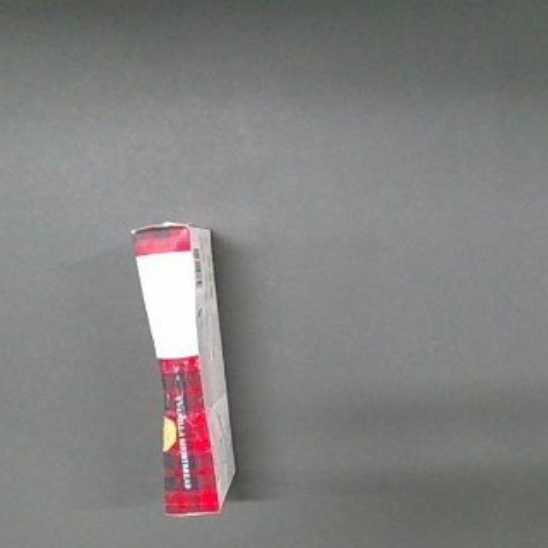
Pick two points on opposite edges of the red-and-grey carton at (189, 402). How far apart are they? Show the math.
Actual size ≈ 21.5 cm
Edge pixels: (169, 222), (202, 513)
Apparent size = √((202 - 169)² + (513 - 222)²) = 293 px
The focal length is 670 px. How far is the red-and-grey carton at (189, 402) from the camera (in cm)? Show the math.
Depth = focal length · actual size / apparent size = 670 · 21.5 / 293 = 49.2 cm
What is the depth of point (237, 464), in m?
0.564
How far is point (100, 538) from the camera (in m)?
0.561
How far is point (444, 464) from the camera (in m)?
0.551
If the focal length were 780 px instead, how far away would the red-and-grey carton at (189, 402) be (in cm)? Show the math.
Depth = focal length · actual size / apparent size = 780 · 21.5 / 293 = 57.2 cm
